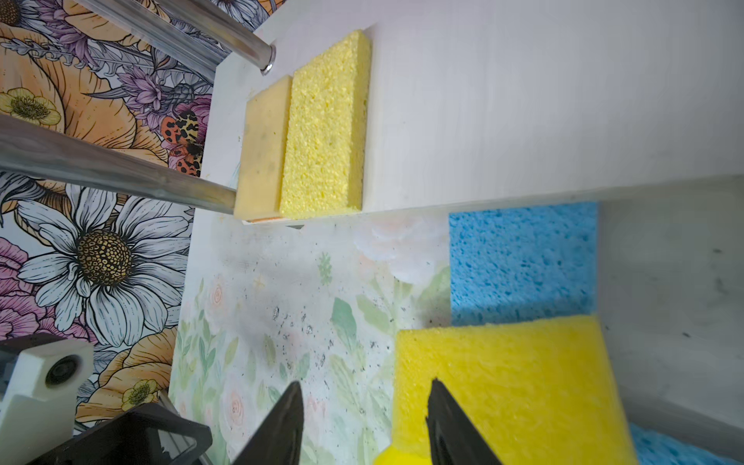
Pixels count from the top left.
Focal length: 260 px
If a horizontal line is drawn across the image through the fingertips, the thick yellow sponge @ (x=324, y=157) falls above it.
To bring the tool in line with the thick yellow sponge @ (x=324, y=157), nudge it left.
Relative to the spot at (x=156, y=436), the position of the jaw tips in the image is higher.
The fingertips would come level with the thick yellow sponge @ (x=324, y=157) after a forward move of 13.4 centimetres.
